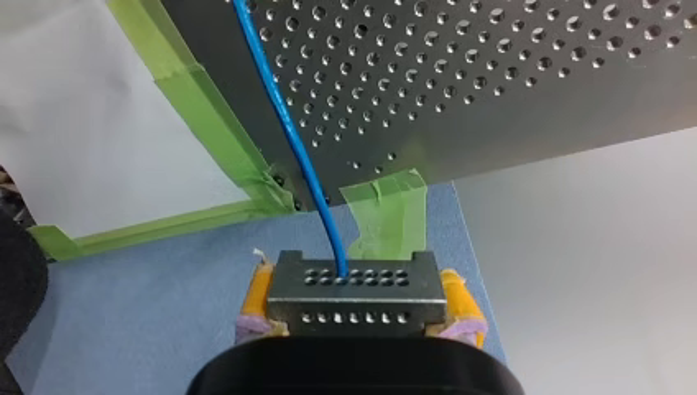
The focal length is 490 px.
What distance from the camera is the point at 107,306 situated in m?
0.645

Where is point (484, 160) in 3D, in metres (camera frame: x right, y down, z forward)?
(0.101, -0.038, 0.374)

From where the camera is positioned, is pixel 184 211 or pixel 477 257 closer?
pixel 184 211

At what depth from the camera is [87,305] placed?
2.125 ft

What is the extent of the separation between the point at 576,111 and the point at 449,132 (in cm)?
8.4

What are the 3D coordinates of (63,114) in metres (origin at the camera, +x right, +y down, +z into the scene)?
(-0.242, -0.082, 0.418)

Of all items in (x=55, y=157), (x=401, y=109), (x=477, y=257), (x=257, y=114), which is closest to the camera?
(x=401, y=109)

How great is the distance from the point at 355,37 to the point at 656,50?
18.2cm

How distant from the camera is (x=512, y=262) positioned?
59.3 centimetres

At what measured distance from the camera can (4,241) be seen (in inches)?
20.56

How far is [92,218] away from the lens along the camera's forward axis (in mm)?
513

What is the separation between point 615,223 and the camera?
536 millimetres

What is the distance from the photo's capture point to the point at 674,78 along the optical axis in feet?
1.006

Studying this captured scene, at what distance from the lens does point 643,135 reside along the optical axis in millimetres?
339

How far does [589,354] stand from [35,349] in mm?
768

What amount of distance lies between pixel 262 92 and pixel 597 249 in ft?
1.374

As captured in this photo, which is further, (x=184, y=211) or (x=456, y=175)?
(x=184, y=211)
